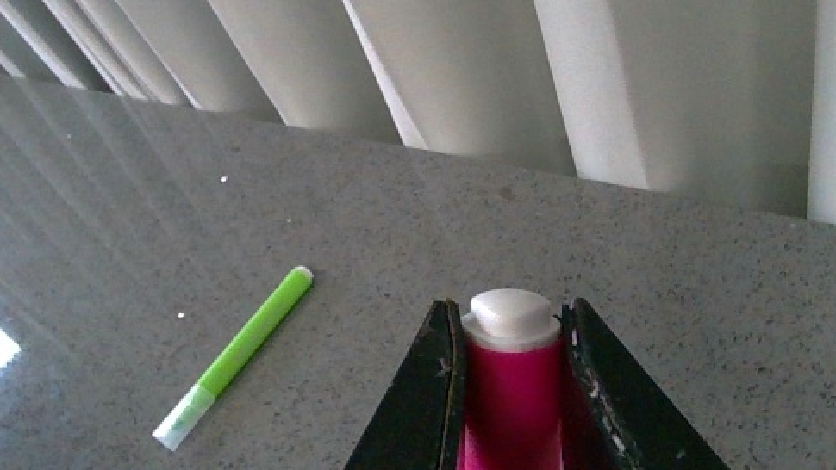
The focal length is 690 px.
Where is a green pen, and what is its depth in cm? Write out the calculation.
Pixel: (292, 288)
Edges: (161, 444), (308, 270)
Span in pixels = sqrt((308 - 161)**2 + (444 - 270)**2) = 228 px
Actual span ~ 13.2 cm
Distance from the camera = focal length * actual span / span in pixels = 690 * 13.2 / 228 = 39.9 cm
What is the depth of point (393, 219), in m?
0.48
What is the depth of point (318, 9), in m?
0.50
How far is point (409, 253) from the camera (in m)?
0.45
